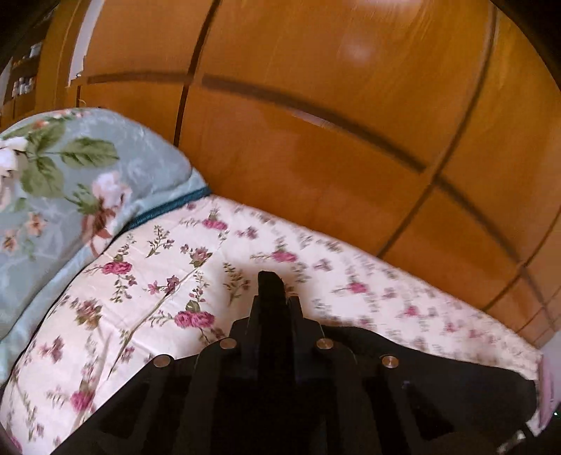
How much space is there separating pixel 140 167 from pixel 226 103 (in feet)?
0.49

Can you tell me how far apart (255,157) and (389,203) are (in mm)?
210

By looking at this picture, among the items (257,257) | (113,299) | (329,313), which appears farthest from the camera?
(257,257)

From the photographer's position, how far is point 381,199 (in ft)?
0.93

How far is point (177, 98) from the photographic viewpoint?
25.9 centimetres

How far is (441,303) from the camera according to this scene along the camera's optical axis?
11.11 inches

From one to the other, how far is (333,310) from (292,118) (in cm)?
24.2

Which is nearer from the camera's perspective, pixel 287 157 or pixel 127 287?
pixel 127 287

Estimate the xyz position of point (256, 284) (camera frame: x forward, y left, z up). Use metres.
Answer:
(0.205, 0.019, -0.037)

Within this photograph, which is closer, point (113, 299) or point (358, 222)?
point (113, 299)

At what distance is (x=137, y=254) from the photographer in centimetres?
17.6

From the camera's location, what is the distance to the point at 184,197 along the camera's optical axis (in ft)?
0.86

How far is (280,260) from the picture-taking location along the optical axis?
23.7 centimetres

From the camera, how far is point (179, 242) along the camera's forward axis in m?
0.21

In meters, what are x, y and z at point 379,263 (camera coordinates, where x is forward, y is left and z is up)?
(0.304, -0.159, -0.029)

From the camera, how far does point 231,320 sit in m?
0.17

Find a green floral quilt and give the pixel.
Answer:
(70, 182)

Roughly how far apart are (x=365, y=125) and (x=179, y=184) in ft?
0.86
